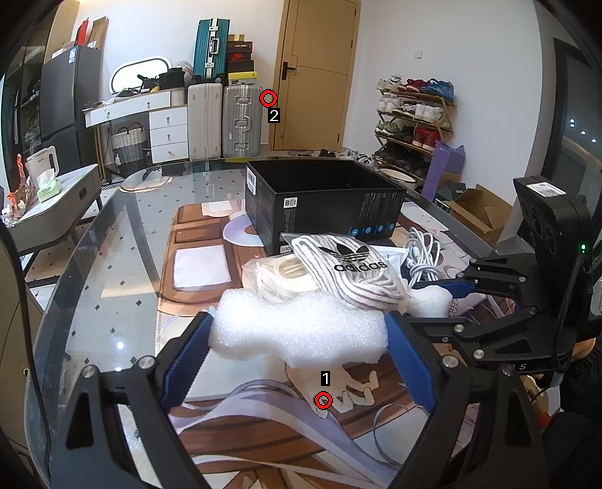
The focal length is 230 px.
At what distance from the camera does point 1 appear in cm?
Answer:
Around 12.7 centimeters.
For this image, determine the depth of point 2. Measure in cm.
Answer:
Around 205.8 centimeters.
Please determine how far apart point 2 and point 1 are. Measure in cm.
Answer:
Around 259.9 centimeters.
